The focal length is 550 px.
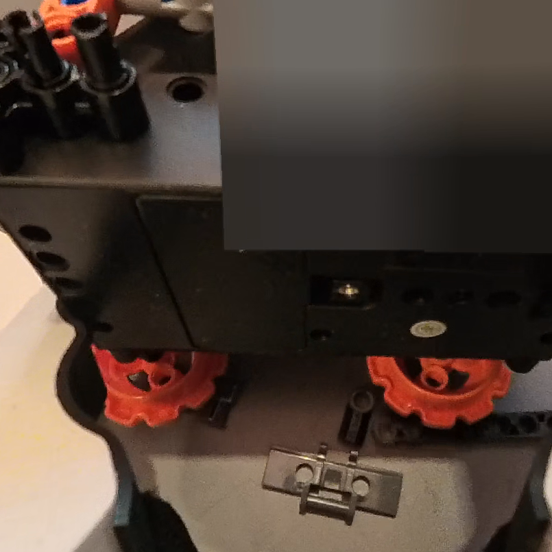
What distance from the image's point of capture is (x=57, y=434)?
8.3 cm

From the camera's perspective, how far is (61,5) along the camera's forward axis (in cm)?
9.1

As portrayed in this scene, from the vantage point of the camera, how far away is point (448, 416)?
139mm

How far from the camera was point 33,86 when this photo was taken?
0.269ft

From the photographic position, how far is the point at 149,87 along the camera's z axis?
93 millimetres

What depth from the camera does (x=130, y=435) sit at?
16.2cm

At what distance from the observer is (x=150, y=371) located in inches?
5.68

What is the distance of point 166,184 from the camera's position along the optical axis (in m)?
0.082
